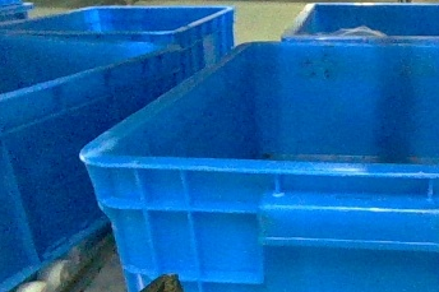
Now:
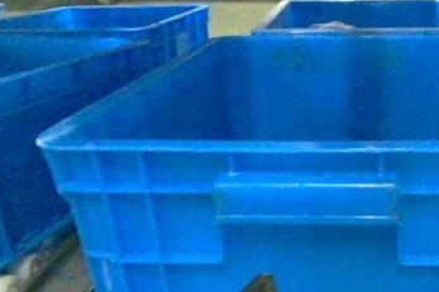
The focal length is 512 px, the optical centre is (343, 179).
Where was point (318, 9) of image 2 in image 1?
[344, 13]
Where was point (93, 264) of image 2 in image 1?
[131, 279]
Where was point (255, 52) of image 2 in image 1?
[285, 60]
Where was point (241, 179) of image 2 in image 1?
[287, 200]
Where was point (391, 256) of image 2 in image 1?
[434, 282]
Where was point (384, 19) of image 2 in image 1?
[411, 25]
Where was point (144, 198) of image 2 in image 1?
[186, 216]
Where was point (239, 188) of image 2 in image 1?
[284, 210]
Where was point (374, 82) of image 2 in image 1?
[404, 91]
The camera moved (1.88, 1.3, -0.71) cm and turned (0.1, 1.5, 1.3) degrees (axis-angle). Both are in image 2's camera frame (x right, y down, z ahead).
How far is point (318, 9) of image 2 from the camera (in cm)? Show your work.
In image 1: (344, 13)
Lens distortion: small
Corrected for the turn = (344, 13) rotated by (-0.1, -1.5, -1.3) degrees = (327, 14)
Parallax in x = 327 − 318 = 9 px, too small to triangulate
Depth by eye ≈ 105.1 cm
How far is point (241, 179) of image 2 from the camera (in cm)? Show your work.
In image 1: (287, 200)
Lens distortion: small
Corrected for the turn = (287, 200) rotated by (-0.1, -1.5, -1.3) degrees = (274, 202)
Parallax in x = 274 − 241 = 33 px
Pixels from centre = 274 − 343 = -69 px
Depth = (focal length × move right − pixels from centre × move ahead) / parallax = (512 × 1.88 − (-69) × (-0.71)) / 33 = (962.56 − 48.99) / 33 = 913.57 / 33 = 27.7 cm
